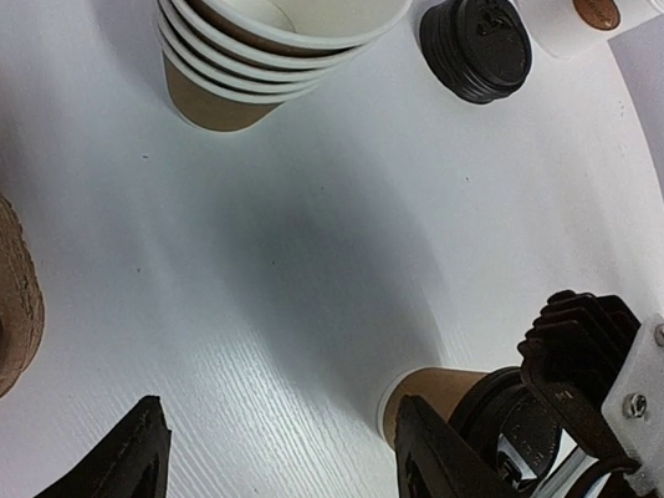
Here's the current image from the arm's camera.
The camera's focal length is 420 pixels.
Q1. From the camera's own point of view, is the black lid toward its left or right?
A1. Right

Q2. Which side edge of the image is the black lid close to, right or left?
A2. Right

